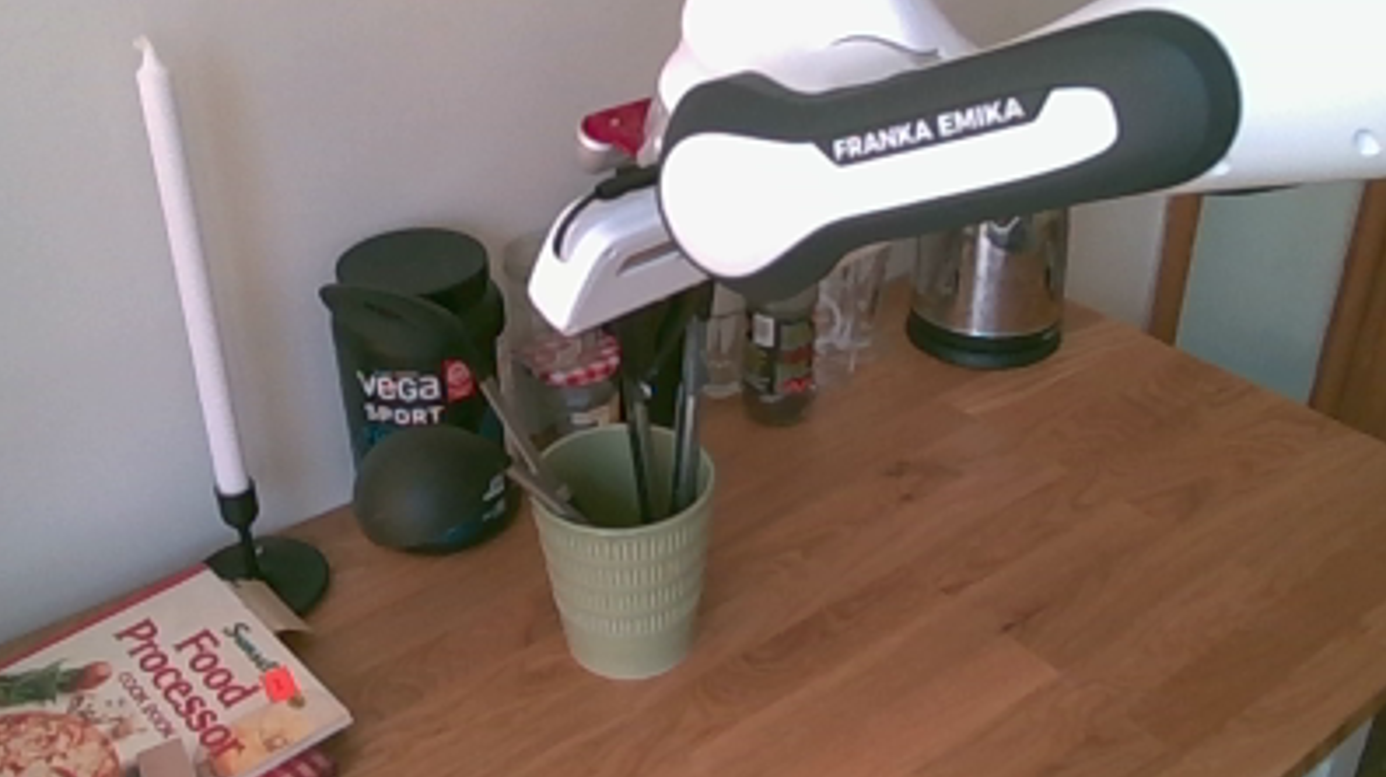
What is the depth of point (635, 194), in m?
0.726
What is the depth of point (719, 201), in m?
0.583
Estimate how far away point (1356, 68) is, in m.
0.445
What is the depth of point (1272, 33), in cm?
45.4
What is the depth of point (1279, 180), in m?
0.487
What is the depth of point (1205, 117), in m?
0.461
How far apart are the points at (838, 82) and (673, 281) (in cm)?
21.8
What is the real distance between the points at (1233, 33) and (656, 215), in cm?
34.0
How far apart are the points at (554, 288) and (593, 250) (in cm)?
3.9
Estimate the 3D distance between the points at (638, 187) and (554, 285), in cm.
7.1
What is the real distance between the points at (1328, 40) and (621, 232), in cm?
36.4
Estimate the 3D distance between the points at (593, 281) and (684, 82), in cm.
11.5
